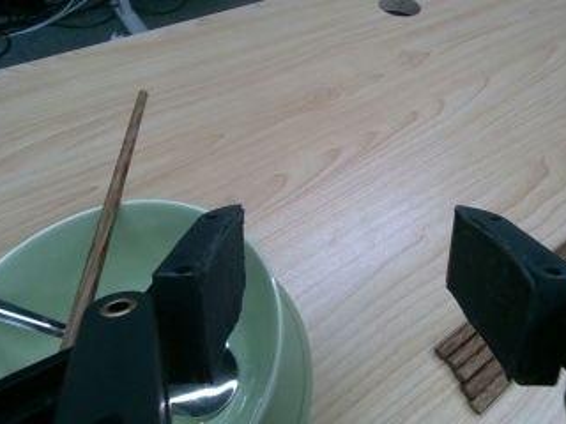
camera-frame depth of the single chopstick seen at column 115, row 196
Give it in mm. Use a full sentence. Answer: The camera is separated from the single chopstick seen at column 115, row 196 by 174 mm.
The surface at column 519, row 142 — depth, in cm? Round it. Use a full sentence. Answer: The camera is separated from the surface at column 519, row 142 by 30 cm.
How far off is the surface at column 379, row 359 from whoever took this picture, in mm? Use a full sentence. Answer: The estimated depth of the surface at column 379, row 359 from the camera is 201 mm.
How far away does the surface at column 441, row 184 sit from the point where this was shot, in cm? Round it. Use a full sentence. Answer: In camera coordinates, the surface at column 441, row 184 has a depth of 27 cm.
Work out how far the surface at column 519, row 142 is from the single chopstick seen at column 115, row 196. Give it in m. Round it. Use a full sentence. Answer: From the surface at column 519, row 142 to the single chopstick seen at column 115, row 196 it is 0.30 m.
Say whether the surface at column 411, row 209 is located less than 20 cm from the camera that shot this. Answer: no
